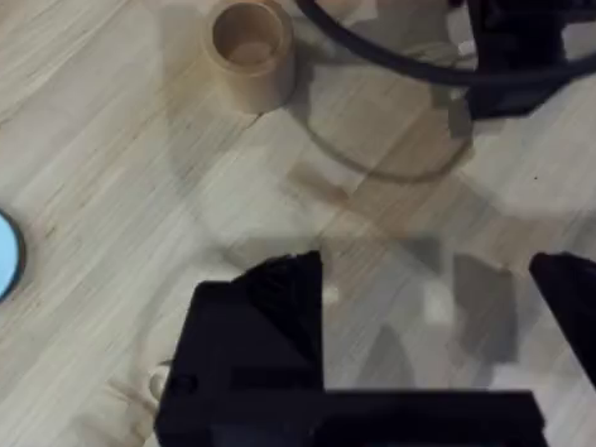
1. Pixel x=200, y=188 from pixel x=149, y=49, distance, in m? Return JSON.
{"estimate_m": 0.116}
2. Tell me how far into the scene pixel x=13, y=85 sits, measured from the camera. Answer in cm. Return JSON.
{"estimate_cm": 35.5}
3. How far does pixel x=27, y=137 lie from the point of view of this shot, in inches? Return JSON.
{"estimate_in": 13.7}
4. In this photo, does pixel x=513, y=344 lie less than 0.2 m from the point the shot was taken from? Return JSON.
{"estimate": false}
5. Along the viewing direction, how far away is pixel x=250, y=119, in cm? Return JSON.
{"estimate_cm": 34.8}
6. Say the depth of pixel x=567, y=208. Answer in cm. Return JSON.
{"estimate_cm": 33.2}
